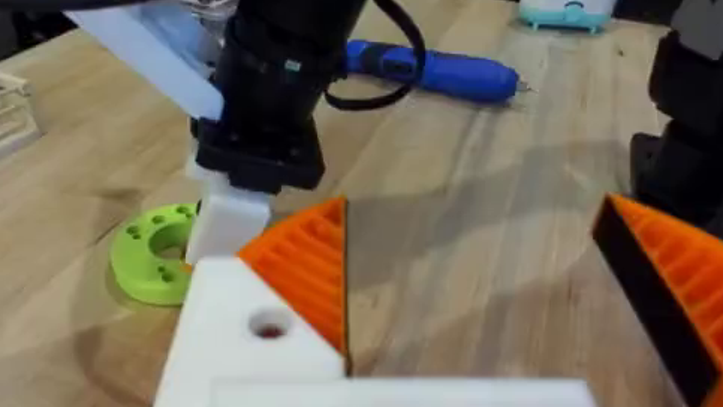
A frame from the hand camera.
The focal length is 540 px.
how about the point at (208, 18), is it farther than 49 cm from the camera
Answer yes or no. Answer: no
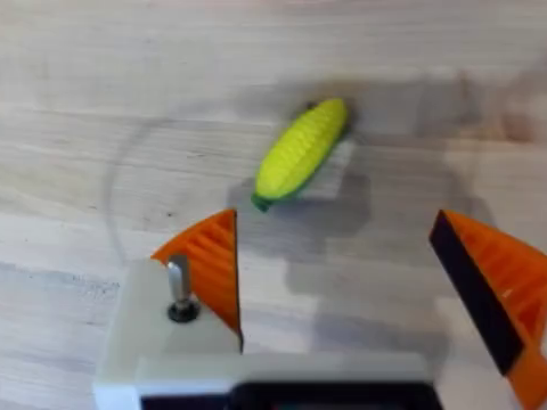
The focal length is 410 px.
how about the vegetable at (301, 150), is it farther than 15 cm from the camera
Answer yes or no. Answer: yes
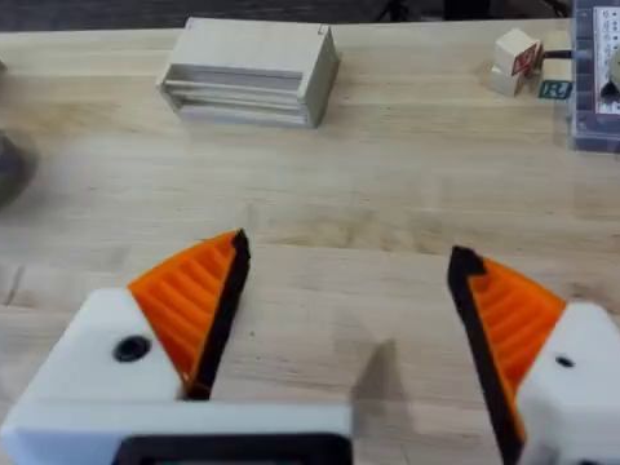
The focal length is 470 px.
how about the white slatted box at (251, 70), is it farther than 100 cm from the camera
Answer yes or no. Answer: no
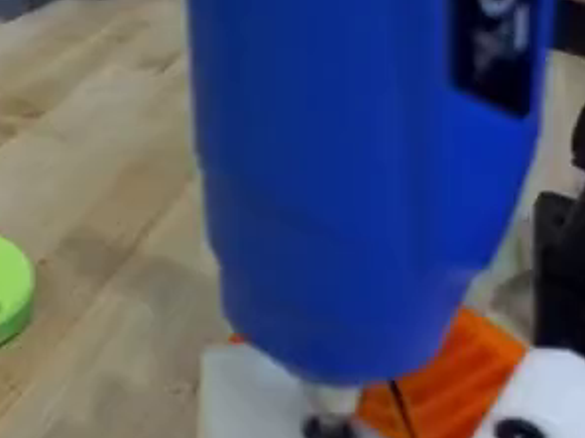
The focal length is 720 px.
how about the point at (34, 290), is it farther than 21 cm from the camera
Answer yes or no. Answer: yes
